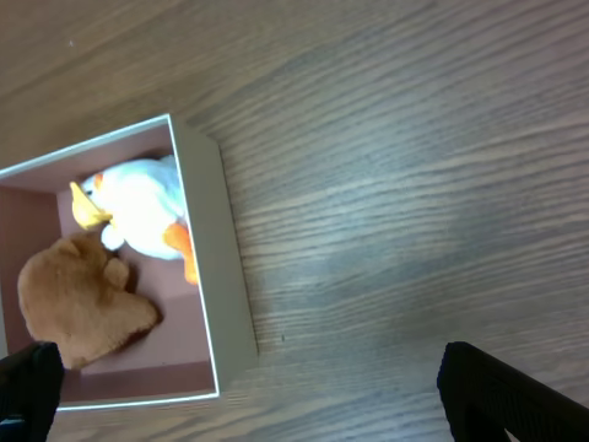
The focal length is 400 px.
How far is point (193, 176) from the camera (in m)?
0.286
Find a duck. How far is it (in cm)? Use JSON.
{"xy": [129, 197], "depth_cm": 29.7}
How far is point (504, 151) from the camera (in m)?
0.288
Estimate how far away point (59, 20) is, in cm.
42.7
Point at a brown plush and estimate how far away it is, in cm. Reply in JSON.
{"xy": [85, 314], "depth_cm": 31.1}
